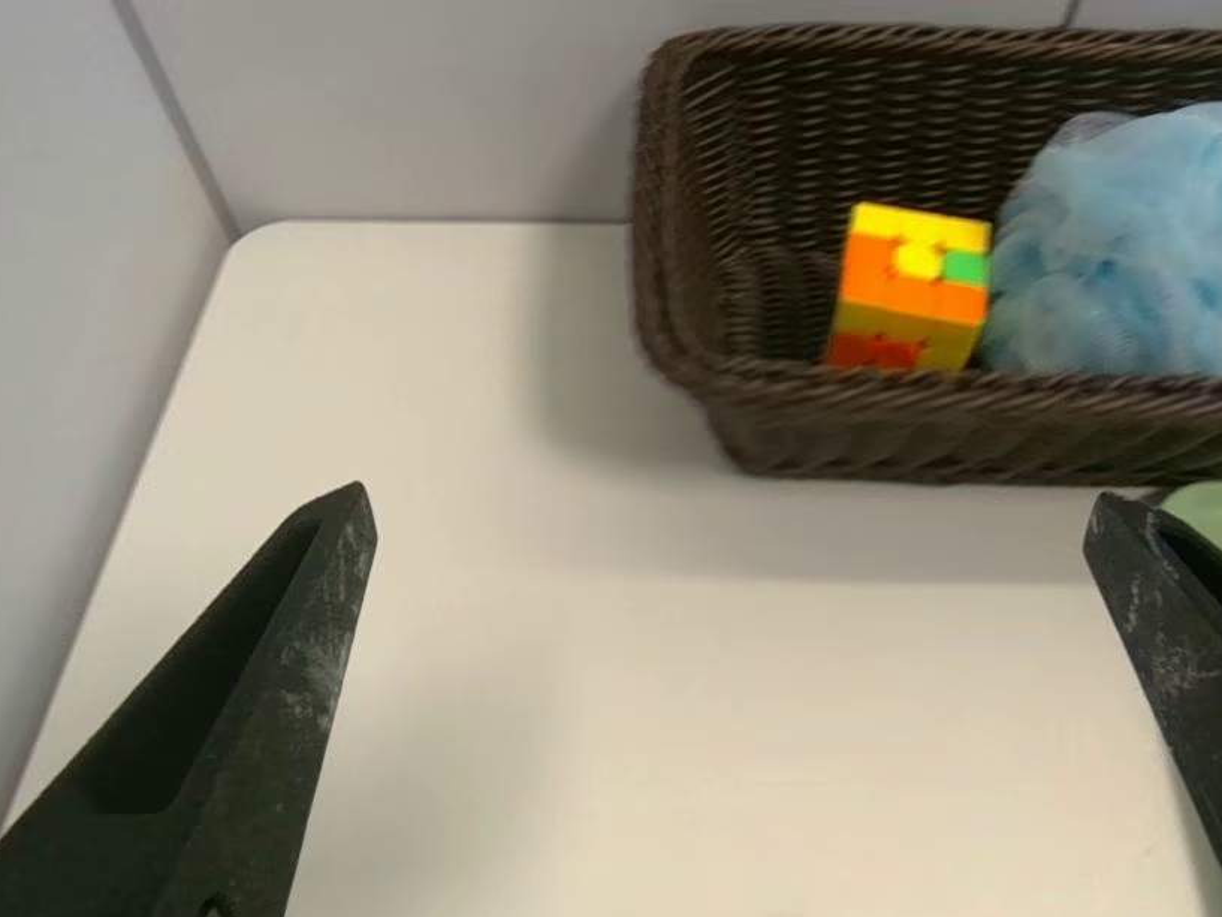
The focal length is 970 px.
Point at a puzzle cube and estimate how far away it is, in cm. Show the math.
Pixel: (916, 267)
Edges: (842, 282), (986, 306)
Span in pixels = √((986 − 842)² + (306 − 282)²) = 146 px
Real span ≈ 5.6 cm
Distance from the camera = focal length × real span / span in pixels = 970 × 5.6 / 146 = 37.2 cm
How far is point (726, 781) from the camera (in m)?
0.346
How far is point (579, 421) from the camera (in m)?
0.436
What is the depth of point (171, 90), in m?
0.450
